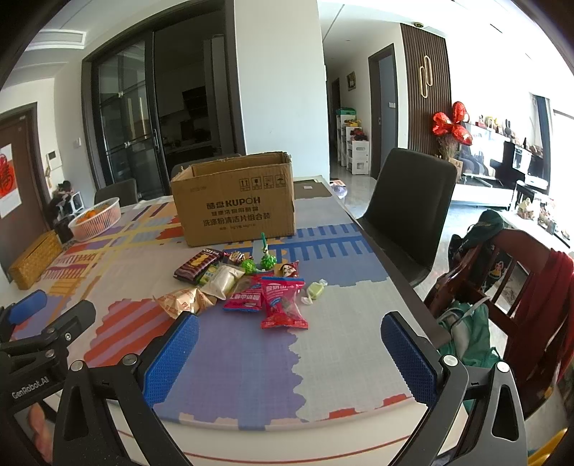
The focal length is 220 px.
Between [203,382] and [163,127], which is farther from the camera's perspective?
[163,127]

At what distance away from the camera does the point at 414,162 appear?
677 mm

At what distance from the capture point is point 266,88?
121.5cm

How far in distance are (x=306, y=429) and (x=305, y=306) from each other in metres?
0.165

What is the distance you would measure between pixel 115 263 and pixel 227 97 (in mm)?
1471

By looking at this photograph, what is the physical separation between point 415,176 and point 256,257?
640 mm

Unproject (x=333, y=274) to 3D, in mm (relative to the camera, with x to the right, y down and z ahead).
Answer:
(67, 43, 340)

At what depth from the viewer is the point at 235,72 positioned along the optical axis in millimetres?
1126

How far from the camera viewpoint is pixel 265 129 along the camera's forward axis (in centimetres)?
137.5

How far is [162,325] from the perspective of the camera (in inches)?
10.45

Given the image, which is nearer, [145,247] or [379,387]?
[379,387]

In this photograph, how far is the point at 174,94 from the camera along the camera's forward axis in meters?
2.664

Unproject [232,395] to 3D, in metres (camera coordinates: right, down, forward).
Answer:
(-0.059, 0.150, 0.182)

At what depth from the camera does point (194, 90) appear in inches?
105.87

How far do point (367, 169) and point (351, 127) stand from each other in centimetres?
81.7

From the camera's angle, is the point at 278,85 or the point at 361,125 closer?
the point at 278,85

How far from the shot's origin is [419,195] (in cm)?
65.4
